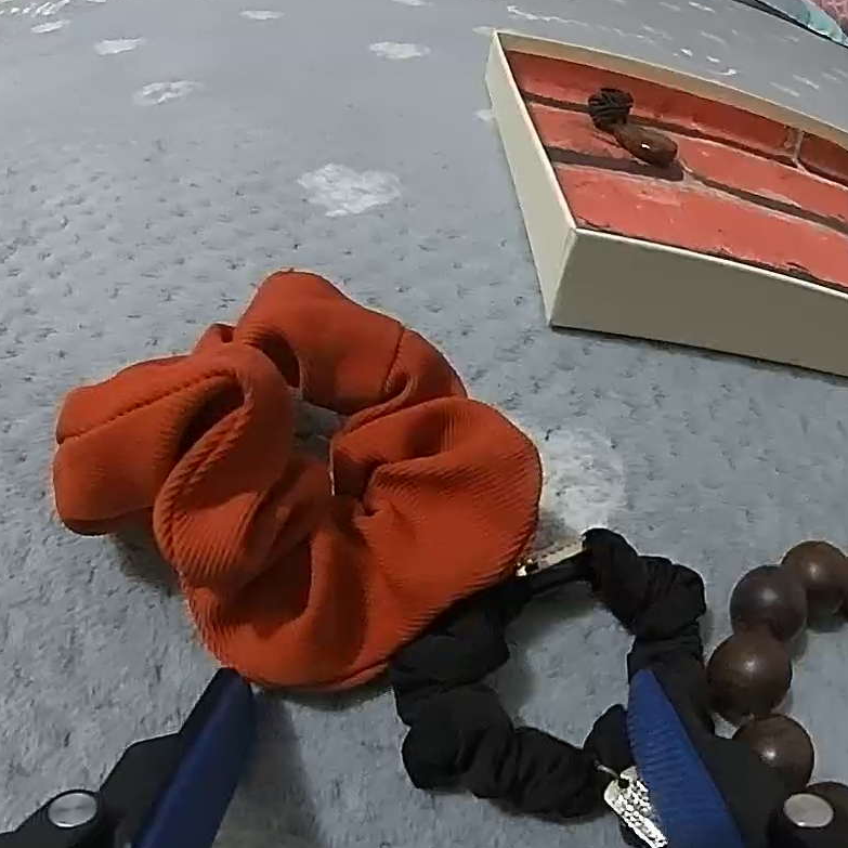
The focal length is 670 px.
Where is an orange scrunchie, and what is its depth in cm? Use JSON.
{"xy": [308, 585], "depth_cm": 11.7}
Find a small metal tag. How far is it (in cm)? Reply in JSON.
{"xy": [627, 795], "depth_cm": 11.2}
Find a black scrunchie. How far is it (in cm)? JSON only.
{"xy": [465, 741], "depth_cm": 10.9}
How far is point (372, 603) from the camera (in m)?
0.121
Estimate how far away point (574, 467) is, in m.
0.167
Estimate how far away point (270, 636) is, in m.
0.116
